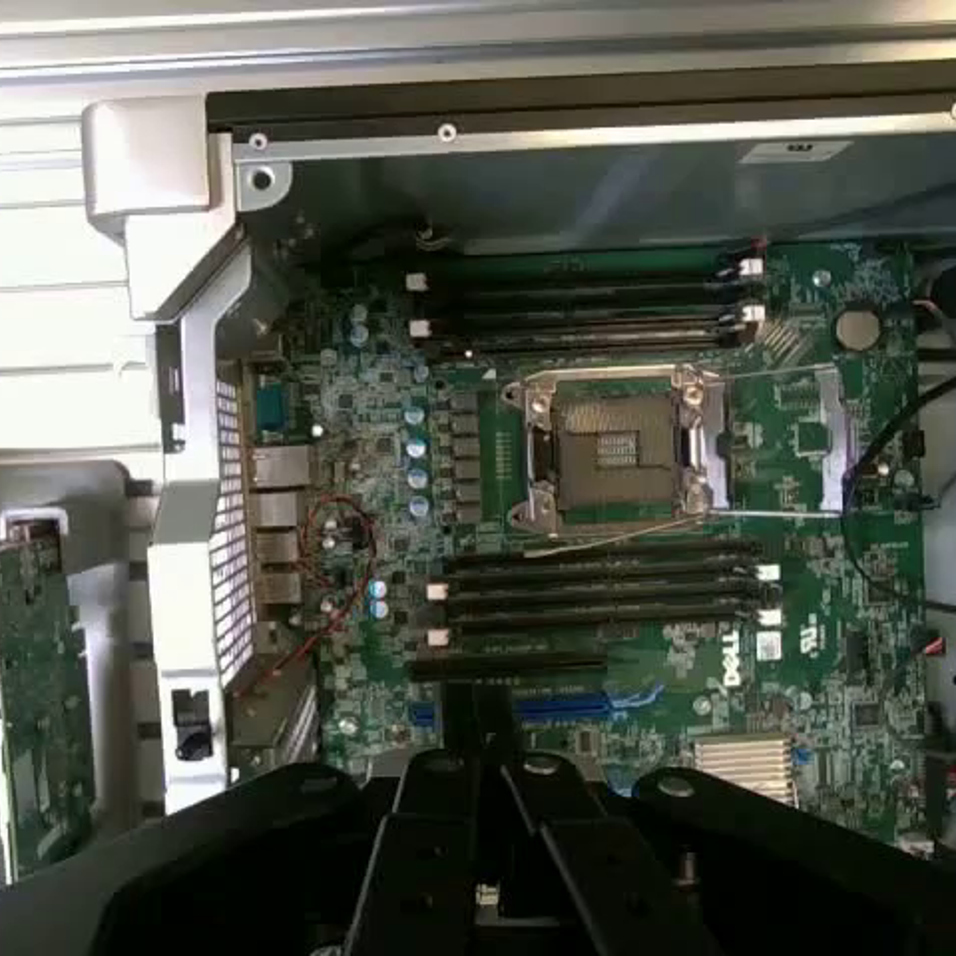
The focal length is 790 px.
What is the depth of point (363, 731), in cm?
36.5
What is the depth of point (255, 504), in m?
0.332
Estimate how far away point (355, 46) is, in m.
0.363
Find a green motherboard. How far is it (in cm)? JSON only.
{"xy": [811, 676], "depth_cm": 36.3}
